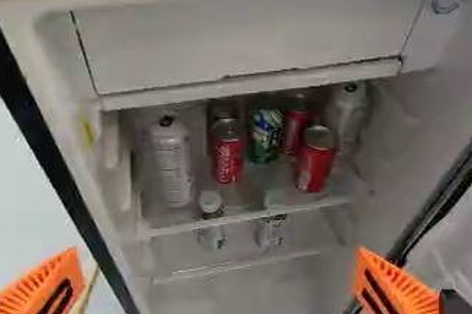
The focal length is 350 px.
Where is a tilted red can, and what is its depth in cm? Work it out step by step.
Pixel: (316, 159)
Edge pixels: (308, 192), (322, 127)
Apparent size = √((322 − 308)² + (192 − 127)²) = 66 px
Actual size ≈ 10.8 cm
Depth = focal length × actual size / apparent size = 350 × 10.8 / 66 = 57.3 cm
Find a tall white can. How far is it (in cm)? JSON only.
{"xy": [170, 162], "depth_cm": 47.9}
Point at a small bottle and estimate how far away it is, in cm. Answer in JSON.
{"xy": [213, 209], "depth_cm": 60.5}
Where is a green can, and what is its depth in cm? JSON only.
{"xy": [264, 132], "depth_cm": 56.0}
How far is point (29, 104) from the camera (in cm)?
24.7
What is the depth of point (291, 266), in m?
0.88
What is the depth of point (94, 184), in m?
0.32
